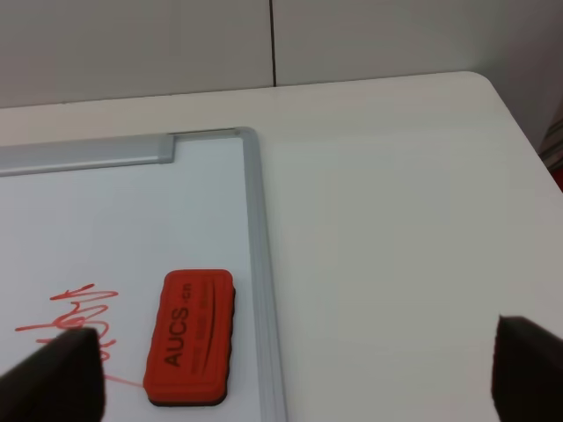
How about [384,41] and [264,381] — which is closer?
[264,381]

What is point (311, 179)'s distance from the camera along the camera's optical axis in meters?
0.541

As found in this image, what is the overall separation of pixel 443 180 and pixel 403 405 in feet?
0.796

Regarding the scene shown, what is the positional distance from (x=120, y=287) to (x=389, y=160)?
0.963 ft

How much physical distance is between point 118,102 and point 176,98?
0.068 metres

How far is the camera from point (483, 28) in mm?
634

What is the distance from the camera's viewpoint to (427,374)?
39.2cm

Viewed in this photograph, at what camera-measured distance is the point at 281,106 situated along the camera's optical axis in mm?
630

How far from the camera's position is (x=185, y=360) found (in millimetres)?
376

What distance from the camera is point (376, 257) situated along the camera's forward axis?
0.469 metres

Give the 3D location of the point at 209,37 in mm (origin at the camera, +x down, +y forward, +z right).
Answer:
(-196, 605, -83)

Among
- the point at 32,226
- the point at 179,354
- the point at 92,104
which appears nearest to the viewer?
the point at 179,354

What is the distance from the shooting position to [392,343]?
1.347 feet

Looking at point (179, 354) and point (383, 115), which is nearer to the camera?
point (179, 354)

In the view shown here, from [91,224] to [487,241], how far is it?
1.186 feet

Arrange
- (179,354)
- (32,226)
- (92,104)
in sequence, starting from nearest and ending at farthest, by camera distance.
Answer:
(179,354), (32,226), (92,104)

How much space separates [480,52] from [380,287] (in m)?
0.368

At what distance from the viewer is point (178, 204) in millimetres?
518

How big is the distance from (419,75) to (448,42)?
1.95 inches

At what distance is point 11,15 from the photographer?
0.561 metres

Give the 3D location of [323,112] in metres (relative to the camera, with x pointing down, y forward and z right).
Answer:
(-0.115, 0.620, 0.046)

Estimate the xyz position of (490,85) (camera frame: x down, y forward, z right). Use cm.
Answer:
(-15.2, 65.0, 24.8)

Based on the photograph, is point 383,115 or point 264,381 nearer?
point 264,381
